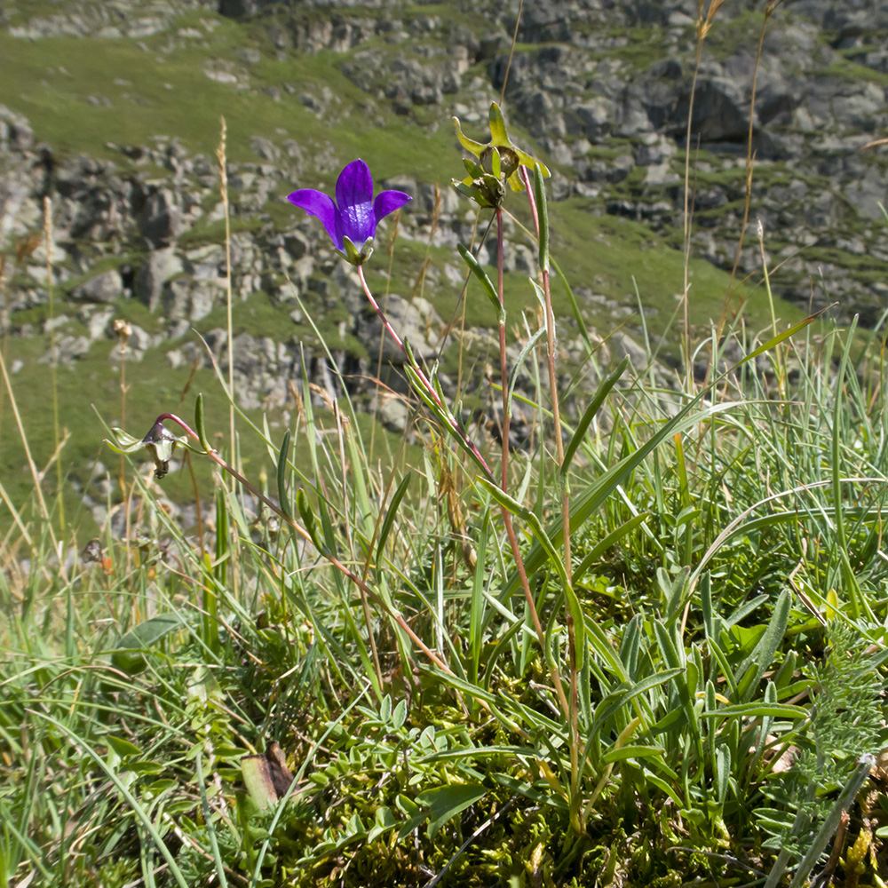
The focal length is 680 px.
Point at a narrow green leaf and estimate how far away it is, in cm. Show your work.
Location: (591, 415)
Endpoints: (561, 475), (627, 355)
Size in pixels = √((627 − 561)² + (475 − 355)²) = 137 px
True size ≈ 3.0 cm
Depth = focal length × true size ÷ size in pixels = 680 × 3.0 ÷ 137 = 14.9 cm
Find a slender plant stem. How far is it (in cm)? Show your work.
Location: (566, 522)
Endpoints: (526, 167), (579, 824)
Size in pixels = √((579 − 526)² + (824 − 167)²) = 659 px
True size ≈ 14.1 cm
Depth = focal length × true size ÷ size in pixels = 680 × 14.1 ÷ 659 = 14.5 cm
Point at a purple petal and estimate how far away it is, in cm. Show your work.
Location: (355, 203)
Endpoints: (354, 161), (357, 246)
Size in pixels = √((357 − 354)² + (246 − 161)²) = 85 px
True size ≈ 2.3 cm
Depth = focal length × true size ÷ size in pixels = 680 × 2.3 ÷ 85 = 18.4 cm
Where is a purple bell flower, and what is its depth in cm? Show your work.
Location: (351, 210)
Endpoints: (288, 196), (393, 211)
Size in pixels = √((393 − 288)² + (211 − 196)²) = 106 px
True size ≈ 2.8 cm
Depth = focal length × true size ÷ size in pixels = 680 × 2.8 ÷ 106 = 18.0 cm
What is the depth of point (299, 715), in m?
0.213
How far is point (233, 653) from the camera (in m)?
0.234
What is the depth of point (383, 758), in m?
0.175
